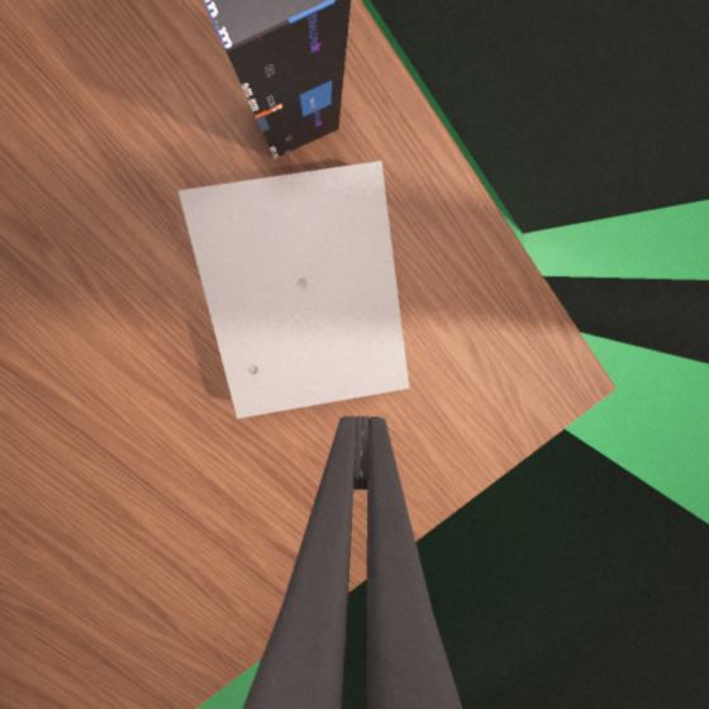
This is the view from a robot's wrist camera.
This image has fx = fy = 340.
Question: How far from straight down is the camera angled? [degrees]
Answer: 15

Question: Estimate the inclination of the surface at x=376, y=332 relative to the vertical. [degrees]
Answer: 90

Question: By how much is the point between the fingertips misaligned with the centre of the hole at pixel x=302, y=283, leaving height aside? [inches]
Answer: 2

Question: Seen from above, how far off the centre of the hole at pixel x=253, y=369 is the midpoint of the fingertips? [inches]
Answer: 3

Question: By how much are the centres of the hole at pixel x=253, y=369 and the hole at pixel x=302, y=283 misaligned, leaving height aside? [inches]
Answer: 3

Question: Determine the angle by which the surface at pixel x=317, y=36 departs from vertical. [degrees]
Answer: 0

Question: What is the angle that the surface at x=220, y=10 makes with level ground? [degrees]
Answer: 0

